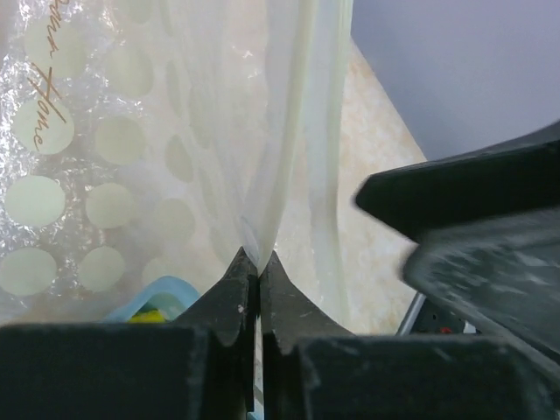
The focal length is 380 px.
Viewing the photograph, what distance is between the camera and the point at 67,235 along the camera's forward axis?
9.48 inches

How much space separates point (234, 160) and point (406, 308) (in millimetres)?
272

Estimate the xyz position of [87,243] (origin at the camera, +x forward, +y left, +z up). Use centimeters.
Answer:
(24.7, 13.0, -2.3)

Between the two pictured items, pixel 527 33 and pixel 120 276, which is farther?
pixel 527 33

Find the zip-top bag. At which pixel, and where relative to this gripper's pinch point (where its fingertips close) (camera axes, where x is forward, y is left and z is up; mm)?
(90,193), offset (107, 123, 31)

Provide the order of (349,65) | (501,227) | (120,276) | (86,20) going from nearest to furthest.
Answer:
(501,227), (120,276), (86,20), (349,65)

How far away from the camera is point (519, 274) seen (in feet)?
0.285

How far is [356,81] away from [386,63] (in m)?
0.111

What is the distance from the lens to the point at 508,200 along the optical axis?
0.139 meters

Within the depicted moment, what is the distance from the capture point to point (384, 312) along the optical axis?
42.4cm

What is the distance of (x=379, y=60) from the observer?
589 mm

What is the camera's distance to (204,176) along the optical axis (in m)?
0.314

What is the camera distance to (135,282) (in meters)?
0.262

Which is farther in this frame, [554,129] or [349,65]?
[349,65]

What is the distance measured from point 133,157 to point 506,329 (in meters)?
0.260

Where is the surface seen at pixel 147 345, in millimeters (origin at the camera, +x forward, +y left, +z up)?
(32, 12, -12)

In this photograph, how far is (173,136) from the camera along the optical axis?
0.998ft

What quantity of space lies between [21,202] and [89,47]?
0.130m
